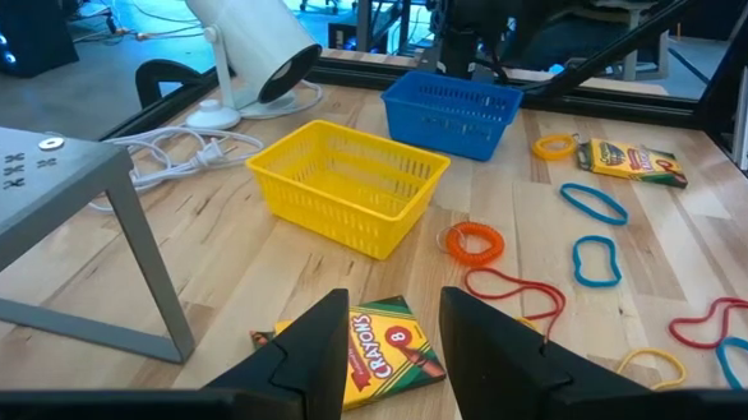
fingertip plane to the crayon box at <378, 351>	131 mm.
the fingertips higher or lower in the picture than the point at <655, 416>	Higher.
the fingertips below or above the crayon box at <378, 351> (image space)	Above.
